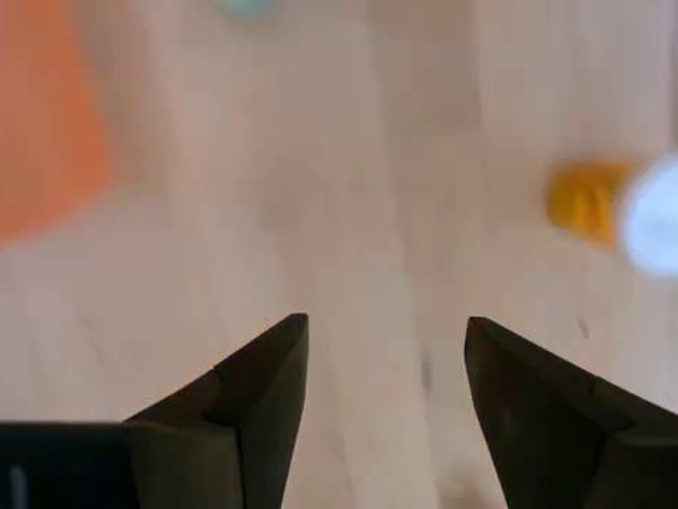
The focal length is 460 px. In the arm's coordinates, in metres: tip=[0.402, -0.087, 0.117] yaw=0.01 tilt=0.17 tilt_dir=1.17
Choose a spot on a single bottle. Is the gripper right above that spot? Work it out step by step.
Single bottle: pixel (660, 209)
Spot straight below the gripper: (351, 249)
Error right in the picture ≈ 0.110 m
Error up in the picture ≈ 0.025 m
Picture right, in the arm's axes = (cos(yaw), sin(yaw)) = (cos(0.01), sin(0.01)) = (1.000, 0.010)
Picture up, in the arm's axes = (-sin(yaw), cos(yaw)) = (-0.010, 1.000)
Move = error right × picture right + error up × picture up = 0.110 × (1.000, 0.010) + 0.025 × (-0.010, 1.000) = (0.110, 0.026) m
Target = tip + move = (0.402, -0.087) + (0.110, 0.026) = (0.512, -0.061) m
Distance to move = √(0.110² + 0.026²) = 0.113 m
Lined up (within 0.02 m)? 0.113 ≥ 0.02, so no
